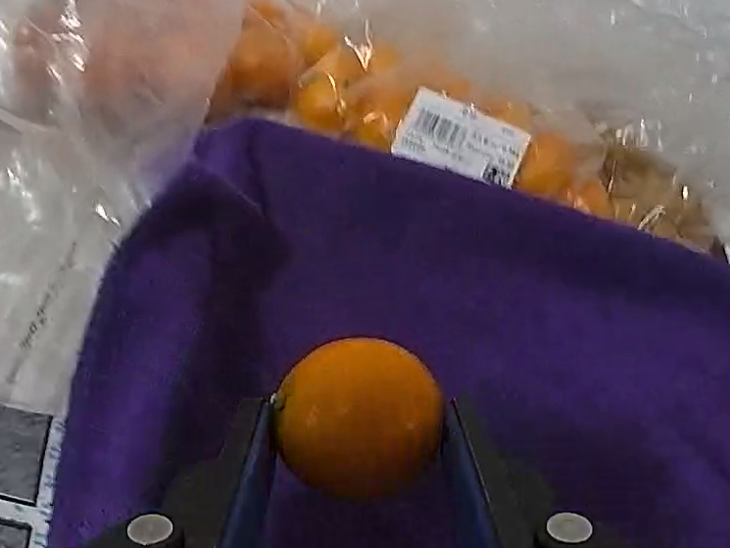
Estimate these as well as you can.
Before I do anything, I need to know how wide the round orange fruit at (358, 414) is. Tell me briefly.
Best guess: 3.2 cm.
Between the purple towel at (641, 370) and the white price label at (451, 135), which is nearer the lens? Tell me briefly.
Looks like the purple towel.
How far is the purple towel at (641, 370) from the round orange fruit at (358, 414)? Tell me briefly.
Around 17.1 cm, point to point.
